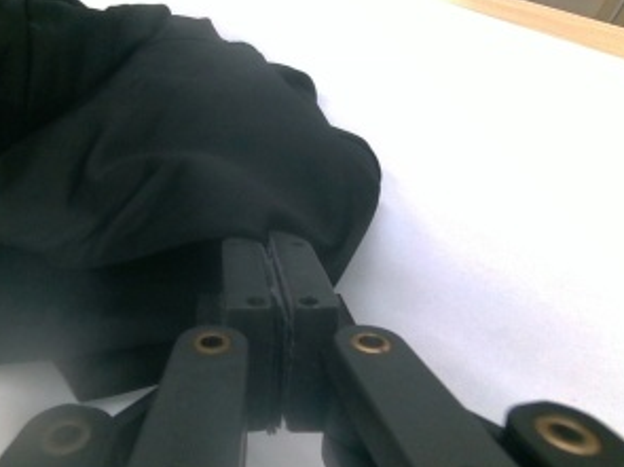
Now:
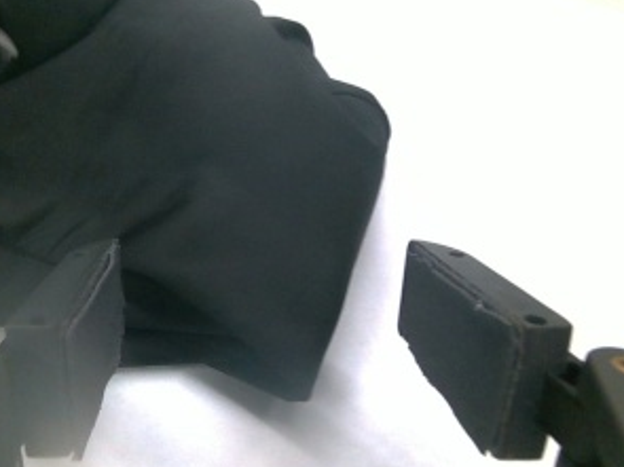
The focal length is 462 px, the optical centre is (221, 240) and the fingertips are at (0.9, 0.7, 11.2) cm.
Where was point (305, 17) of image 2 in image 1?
[306, 66]
